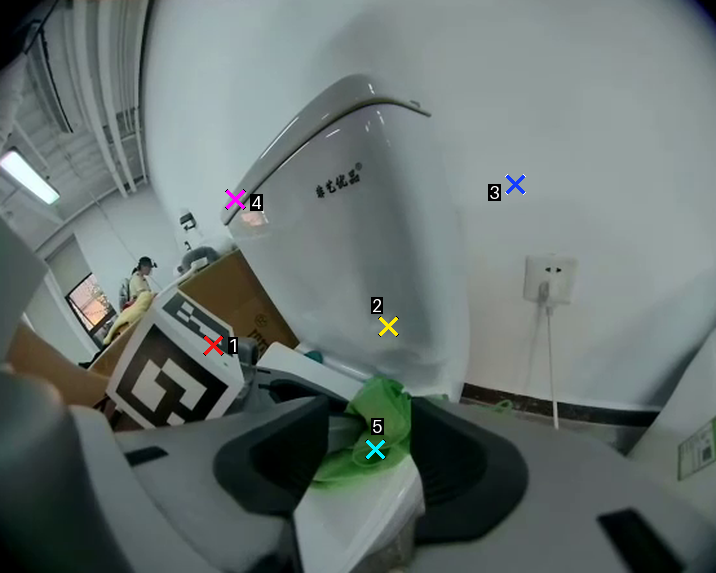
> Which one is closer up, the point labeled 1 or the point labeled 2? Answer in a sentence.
It's the point labeled 1.
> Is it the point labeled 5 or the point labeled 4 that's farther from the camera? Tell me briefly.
Probably the point labeled 4.
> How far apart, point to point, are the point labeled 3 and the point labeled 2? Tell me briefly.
Close to 269 millimetres.
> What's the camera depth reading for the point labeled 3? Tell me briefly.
216 millimetres or so.
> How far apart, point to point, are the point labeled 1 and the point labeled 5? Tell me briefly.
Somewhere around 141 millimetres.
